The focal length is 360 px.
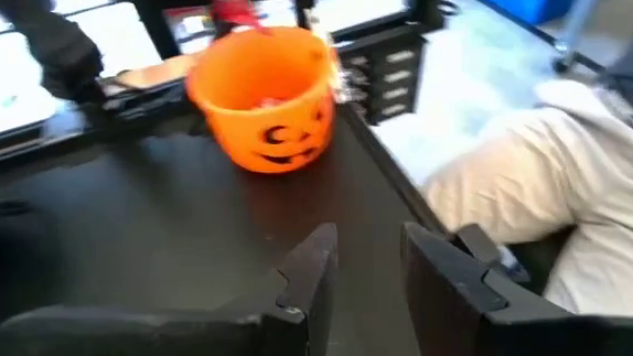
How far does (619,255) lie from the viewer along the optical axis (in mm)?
519

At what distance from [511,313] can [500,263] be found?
1.065 feet

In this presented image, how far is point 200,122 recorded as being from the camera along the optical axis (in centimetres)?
56.8

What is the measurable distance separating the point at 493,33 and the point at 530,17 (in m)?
0.217

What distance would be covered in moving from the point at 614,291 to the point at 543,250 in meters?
0.169

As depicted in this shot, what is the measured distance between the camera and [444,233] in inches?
16.13

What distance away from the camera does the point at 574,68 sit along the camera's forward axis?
5.815 ft

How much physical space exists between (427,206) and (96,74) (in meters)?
0.490

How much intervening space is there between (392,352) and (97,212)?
1.333 ft

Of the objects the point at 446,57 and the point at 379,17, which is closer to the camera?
the point at 379,17

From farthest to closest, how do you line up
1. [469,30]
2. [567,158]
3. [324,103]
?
[469,30]
[567,158]
[324,103]

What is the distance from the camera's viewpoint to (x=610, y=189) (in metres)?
0.563

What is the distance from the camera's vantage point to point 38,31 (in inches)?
17.63

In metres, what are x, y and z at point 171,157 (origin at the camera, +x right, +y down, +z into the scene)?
(-0.213, -0.031, 0.528)

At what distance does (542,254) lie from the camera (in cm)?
66.2

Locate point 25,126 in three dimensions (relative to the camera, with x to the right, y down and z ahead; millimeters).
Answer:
(-467, -83, 577)

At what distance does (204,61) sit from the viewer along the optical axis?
0.439 metres

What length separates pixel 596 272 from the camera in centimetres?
52.7

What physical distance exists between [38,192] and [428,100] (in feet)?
5.538

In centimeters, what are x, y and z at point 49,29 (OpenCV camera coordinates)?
(-33.8, -18.8, 45.3)

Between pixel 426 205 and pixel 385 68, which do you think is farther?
pixel 385 68

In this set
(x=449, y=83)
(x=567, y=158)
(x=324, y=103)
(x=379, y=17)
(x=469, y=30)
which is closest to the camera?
(x=324, y=103)

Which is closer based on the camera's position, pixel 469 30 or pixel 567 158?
pixel 567 158
